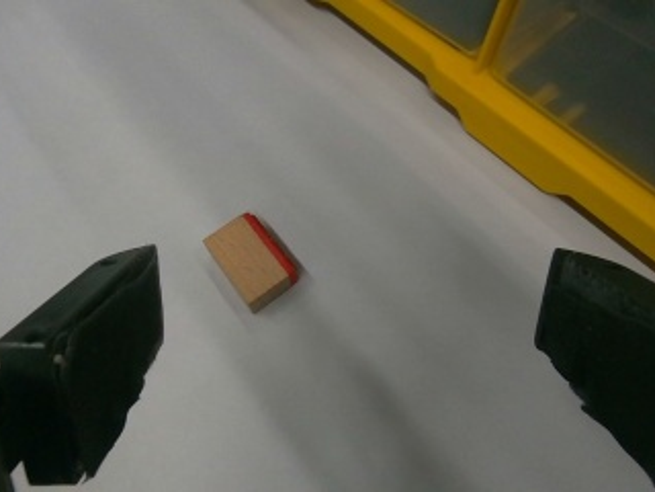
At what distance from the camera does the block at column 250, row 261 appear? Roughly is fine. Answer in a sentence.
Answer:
It's about 181 mm away.
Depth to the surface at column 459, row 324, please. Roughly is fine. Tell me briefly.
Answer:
185 mm or so.
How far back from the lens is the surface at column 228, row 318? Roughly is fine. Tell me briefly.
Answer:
Looks like 186 mm.
